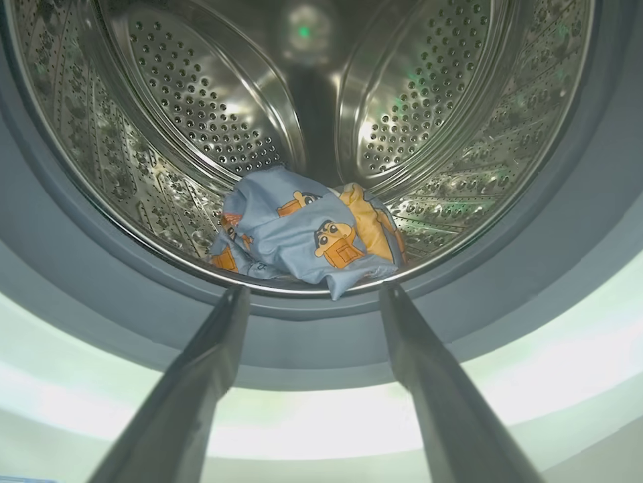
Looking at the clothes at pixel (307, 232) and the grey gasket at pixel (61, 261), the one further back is the clothes.
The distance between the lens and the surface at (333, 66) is 0.374 meters.
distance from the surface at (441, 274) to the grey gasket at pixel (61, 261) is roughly 0.232 meters
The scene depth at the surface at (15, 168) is 0.141 meters.
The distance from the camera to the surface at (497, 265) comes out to 0.209 meters.
